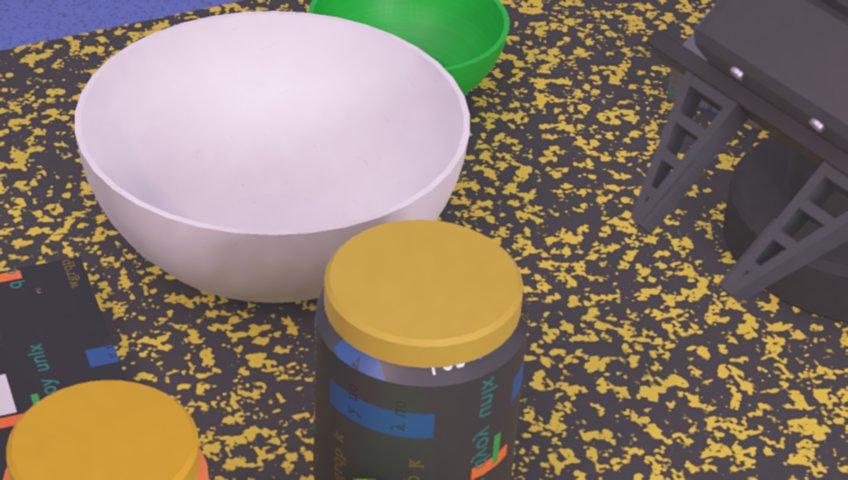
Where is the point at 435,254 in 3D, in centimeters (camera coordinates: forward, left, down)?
(77.8, -0.5, 0.6)

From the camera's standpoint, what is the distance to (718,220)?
1.002m

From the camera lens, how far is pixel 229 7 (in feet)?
3.772

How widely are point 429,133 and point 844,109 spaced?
1.466ft

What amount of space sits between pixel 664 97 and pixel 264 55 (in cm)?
24.5

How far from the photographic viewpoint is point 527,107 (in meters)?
1.078

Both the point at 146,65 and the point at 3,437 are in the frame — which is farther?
the point at 146,65

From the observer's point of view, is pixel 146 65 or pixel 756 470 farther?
pixel 146 65

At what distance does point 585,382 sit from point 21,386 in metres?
0.264

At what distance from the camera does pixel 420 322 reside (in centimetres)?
74.3

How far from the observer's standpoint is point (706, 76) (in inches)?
23.21

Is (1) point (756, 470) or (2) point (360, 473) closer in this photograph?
(2) point (360, 473)

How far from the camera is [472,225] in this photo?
0.988m

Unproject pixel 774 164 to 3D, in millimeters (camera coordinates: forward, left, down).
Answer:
(984, -185, -40)

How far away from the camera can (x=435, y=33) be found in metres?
1.110

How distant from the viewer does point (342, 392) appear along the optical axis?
76.4 centimetres

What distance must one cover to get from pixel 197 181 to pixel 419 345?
0.289 meters

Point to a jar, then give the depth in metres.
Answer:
(418, 356), 0.738 metres
